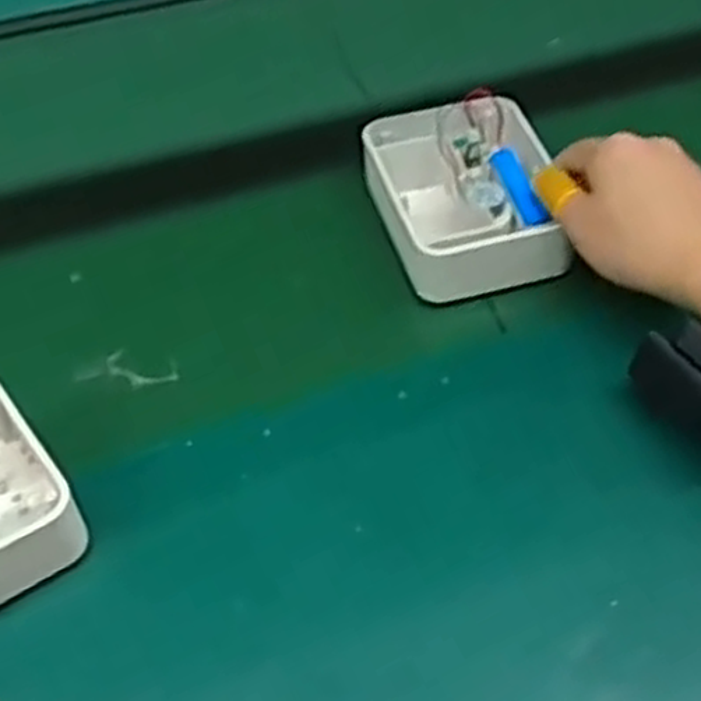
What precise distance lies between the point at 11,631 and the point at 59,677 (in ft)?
0.109

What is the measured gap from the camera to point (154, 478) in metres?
0.520

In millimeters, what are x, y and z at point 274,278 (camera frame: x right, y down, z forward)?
(-44, -41, 622)

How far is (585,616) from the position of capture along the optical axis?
465 mm

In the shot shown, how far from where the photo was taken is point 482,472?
510 millimetres

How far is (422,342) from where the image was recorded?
0.583 m

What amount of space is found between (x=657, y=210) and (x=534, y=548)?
0.179 m

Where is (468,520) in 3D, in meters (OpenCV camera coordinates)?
(0.057, 0.082, 0.497)

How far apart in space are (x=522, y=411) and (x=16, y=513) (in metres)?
0.249

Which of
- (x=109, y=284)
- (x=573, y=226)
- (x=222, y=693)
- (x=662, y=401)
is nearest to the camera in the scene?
(x=222, y=693)

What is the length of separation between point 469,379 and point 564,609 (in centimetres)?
13.6

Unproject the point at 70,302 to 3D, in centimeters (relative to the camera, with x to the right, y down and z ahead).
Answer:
(-15.8, -2.6, 61.4)

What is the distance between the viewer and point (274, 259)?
634 millimetres

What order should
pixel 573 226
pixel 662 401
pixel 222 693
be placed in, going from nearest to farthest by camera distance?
pixel 222 693 < pixel 662 401 < pixel 573 226

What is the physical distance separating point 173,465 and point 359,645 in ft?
0.442

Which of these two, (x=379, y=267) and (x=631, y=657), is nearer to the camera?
(x=631, y=657)

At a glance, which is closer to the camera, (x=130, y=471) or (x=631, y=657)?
(x=631, y=657)

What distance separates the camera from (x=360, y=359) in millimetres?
578

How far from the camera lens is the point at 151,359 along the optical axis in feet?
1.921

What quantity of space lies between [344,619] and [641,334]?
0.205m

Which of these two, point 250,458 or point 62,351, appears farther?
point 62,351

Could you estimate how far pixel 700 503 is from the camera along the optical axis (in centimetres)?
48.1

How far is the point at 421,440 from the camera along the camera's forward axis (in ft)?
1.729
